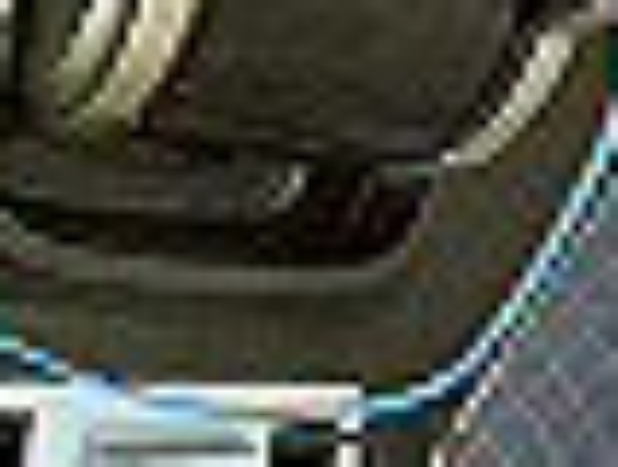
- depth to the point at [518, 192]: 52.9 cm
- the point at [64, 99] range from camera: 32.1 cm
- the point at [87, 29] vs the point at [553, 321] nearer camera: The point at [87, 29]
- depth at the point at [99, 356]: 39.6 cm
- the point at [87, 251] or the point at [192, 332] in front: The point at [87, 251]
